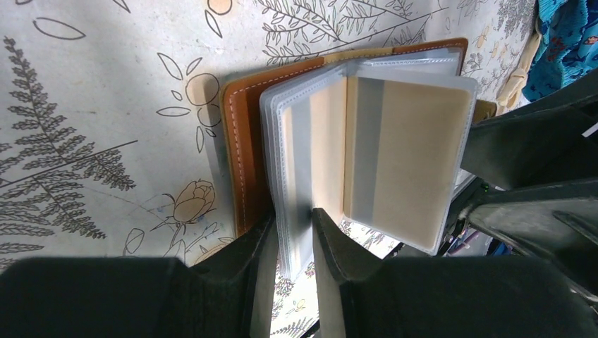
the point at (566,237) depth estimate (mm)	139
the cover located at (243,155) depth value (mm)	119
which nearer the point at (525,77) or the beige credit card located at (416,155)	beige credit card located at (416,155)
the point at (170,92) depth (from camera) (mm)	99
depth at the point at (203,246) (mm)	132
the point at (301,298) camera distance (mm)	207
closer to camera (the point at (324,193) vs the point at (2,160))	point at (2,160)
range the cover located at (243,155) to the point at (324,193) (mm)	56
